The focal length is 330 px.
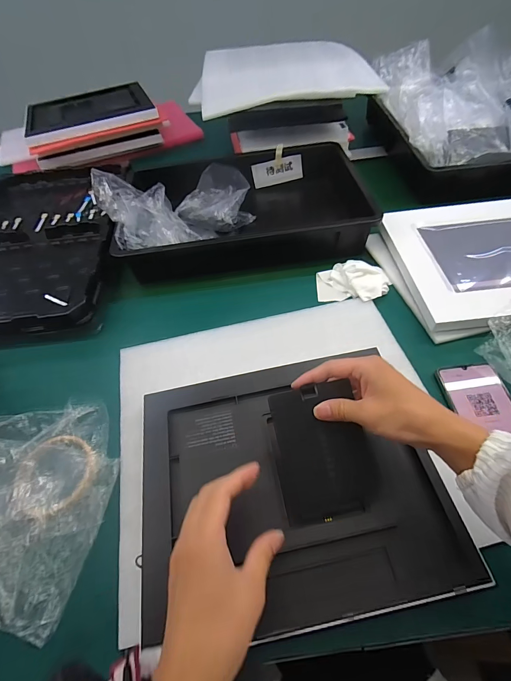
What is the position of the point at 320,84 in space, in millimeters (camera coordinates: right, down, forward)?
(114, -450, 585)

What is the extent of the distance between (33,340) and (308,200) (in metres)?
0.592

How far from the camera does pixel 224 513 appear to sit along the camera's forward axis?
0.246m

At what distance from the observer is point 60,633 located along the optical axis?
0.994 feet

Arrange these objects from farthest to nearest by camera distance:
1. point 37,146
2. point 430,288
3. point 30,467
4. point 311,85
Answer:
1. point 37,146
2. point 311,85
3. point 430,288
4. point 30,467

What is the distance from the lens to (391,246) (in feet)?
1.785

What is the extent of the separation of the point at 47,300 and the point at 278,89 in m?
0.530

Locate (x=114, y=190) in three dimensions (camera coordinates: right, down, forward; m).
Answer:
(-0.236, -0.252, 0.557)

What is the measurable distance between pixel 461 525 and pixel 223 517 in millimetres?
227

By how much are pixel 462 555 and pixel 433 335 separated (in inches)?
10.14

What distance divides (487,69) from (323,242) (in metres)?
0.561

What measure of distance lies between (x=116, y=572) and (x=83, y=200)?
2.200 ft

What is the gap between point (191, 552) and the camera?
226 mm

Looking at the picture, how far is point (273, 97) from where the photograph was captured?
23.36 inches

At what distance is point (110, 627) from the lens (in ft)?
0.983

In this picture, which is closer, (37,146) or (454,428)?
(454,428)

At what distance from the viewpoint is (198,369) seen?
0.453 meters

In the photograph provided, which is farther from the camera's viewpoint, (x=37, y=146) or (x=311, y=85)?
(x=37, y=146)

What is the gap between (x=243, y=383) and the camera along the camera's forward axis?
1.389 ft

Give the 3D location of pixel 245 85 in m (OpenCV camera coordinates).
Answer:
(-0.019, -0.469, 0.612)

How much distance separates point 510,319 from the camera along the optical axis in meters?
0.424

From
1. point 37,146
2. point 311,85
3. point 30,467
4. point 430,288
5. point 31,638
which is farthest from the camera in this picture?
point 37,146

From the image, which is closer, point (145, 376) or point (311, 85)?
point (145, 376)
